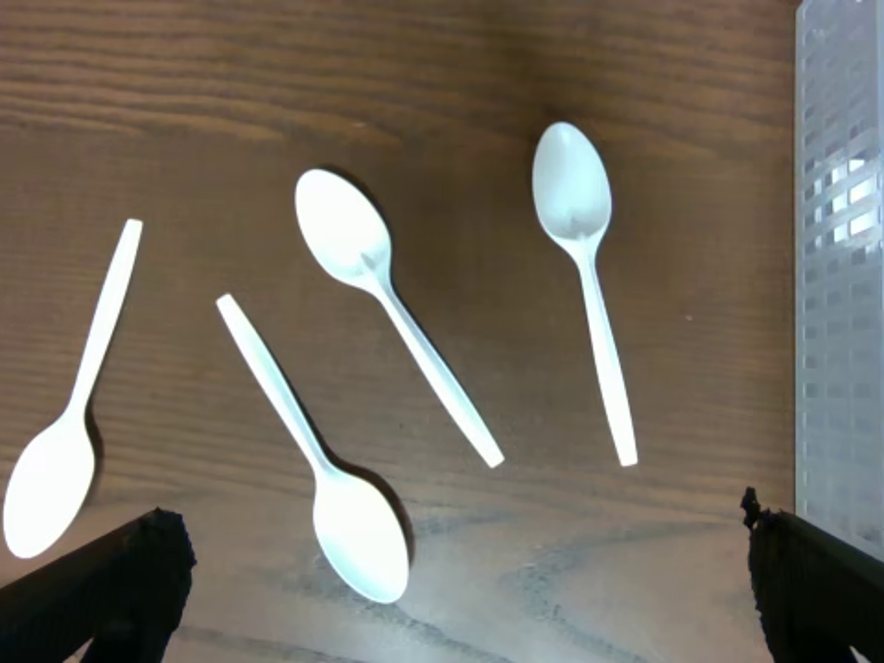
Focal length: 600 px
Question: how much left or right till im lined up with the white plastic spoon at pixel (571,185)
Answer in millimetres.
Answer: Roughly 53 mm to the right.

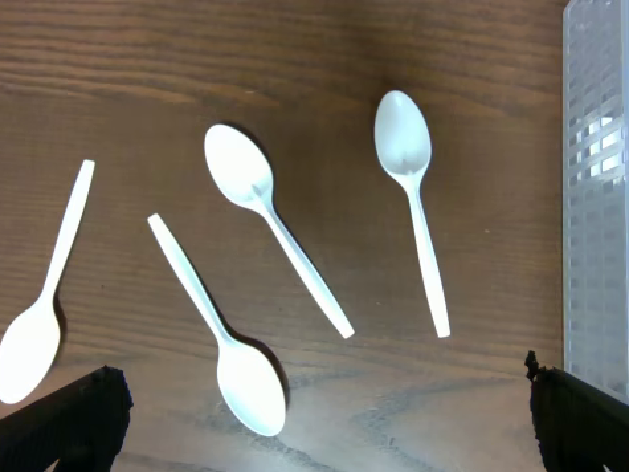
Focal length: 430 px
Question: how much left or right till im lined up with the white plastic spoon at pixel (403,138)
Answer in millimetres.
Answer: Roughly 53 mm to the right.

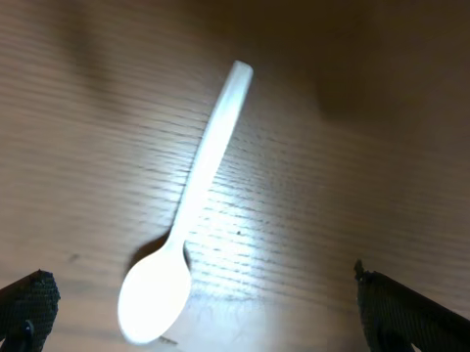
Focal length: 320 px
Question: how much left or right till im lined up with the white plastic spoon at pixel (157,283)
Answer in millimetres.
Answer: Roughly 28 mm to the left.

